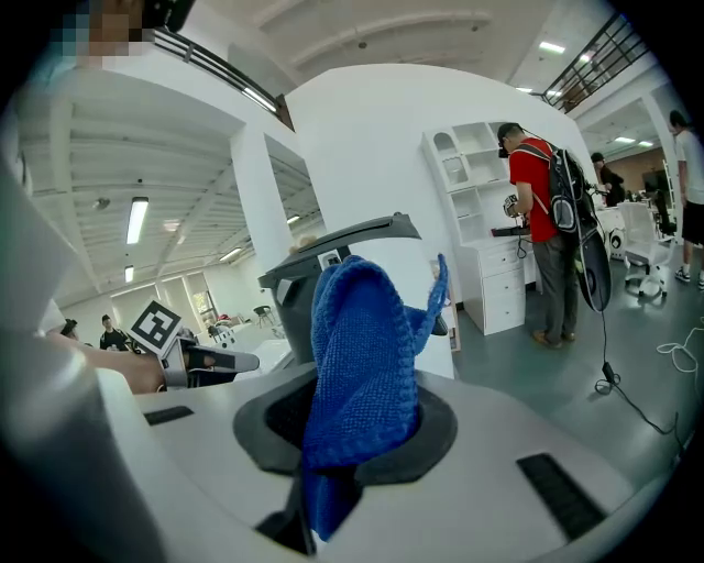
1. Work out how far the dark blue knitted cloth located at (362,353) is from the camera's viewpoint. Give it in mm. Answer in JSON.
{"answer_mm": 73}
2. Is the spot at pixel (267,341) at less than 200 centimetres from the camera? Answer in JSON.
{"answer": true}
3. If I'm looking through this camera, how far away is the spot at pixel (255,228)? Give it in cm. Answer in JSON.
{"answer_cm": 114.4}
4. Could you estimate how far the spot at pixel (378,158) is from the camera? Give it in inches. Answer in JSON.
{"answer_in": 63.3}
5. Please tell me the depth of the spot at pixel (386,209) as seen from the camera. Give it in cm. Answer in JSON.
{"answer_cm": 173.4}
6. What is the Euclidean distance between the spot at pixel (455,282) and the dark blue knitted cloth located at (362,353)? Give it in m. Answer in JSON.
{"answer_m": 2.014}
